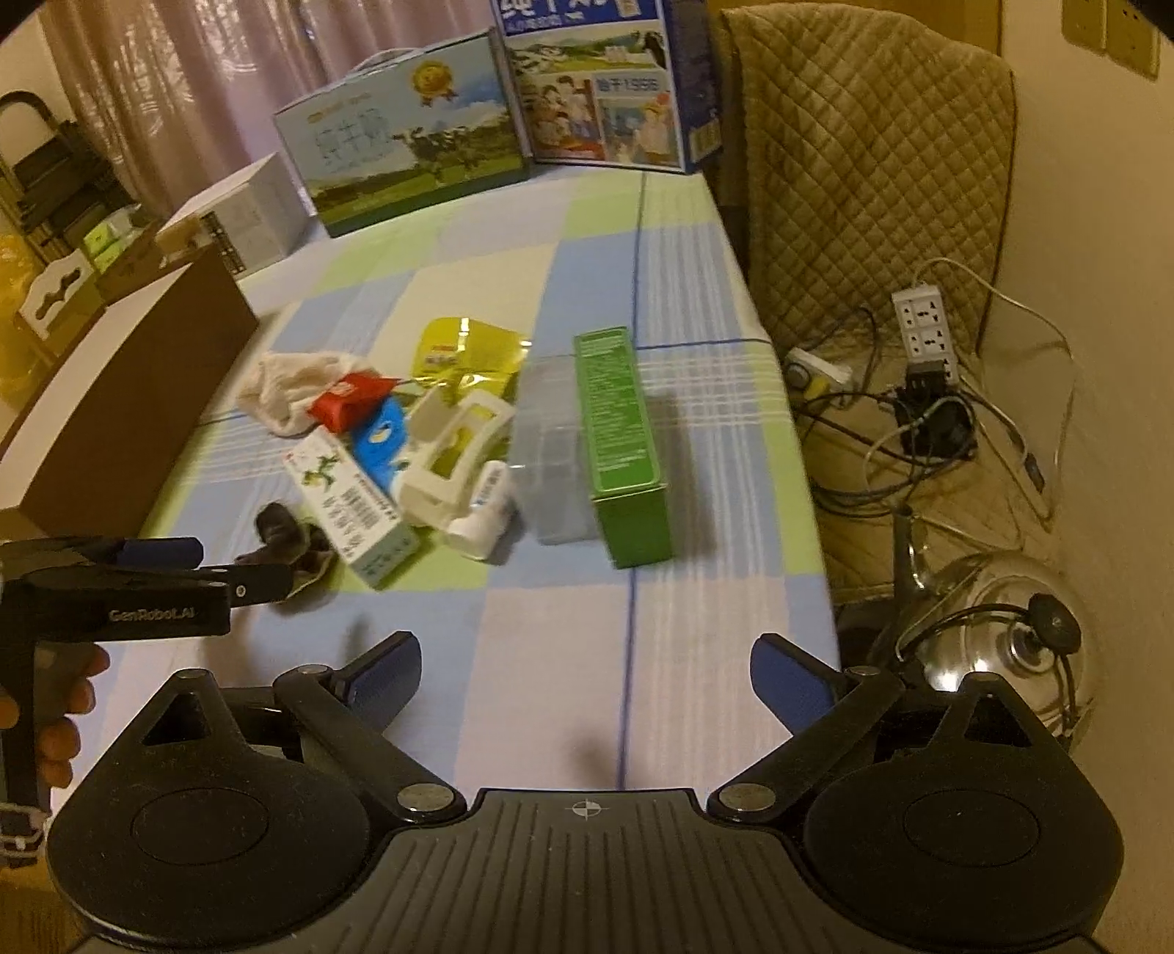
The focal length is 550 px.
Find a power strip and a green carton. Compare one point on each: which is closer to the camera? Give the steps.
Power strip: pixel (924, 323), depth ≈ 63.8 cm
Green carton: pixel (624, 439), depth ≈ 23.8 cm
Comparison: 23.8 < 63.8
Answer: green carton
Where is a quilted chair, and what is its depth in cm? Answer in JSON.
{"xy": [866, 161], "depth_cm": 53.7}
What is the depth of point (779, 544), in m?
0.256
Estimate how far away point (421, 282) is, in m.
0.478
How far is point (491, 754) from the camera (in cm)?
22.1
